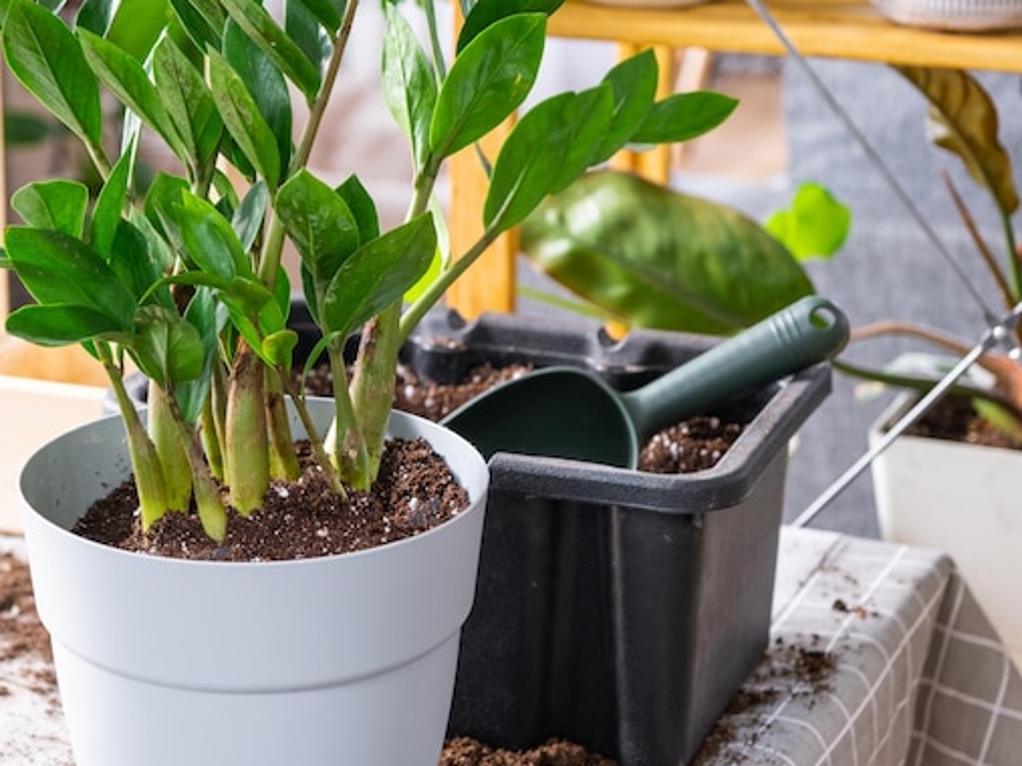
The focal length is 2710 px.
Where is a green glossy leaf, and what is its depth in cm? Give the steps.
Pixel: (662, 257)
Endpoints: (525, 222), (809, 293)
Size in the image = √((809 - 525)² + (293 - 222)²) = 293 px
Real size ≈ 19.4 cm
Distance from the camera = focal length · real size / size in the image = 2710 · 19.4 / 293 = 179.4 cm
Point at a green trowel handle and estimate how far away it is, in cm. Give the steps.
Pixel: (740, 365)
Endpoints: (629, 418), (845, 315)
Size in the image = √((845 - 629)² + (418 - 315)²) = 239 px
Real size ≈ 12.9 cm
Distance from the camera = focal length · real size / size in the image = 2710 · 12.9 / 239 = 146.3 cm
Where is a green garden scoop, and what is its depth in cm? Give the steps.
Pixel: (652, 406)
Endpoints: (466, 438), (849, 329)
Size in the image = √((849 - 466)² + (438 - 329)²) = 398 px
Real size ≈ 21.8 cm
Distance from the camera = focal length · real size / size in the image = 2710 · 21.8 / 398 = 148.4 cm
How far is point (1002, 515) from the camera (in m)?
1.811
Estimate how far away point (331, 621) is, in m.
1.244
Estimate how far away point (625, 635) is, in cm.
138.9
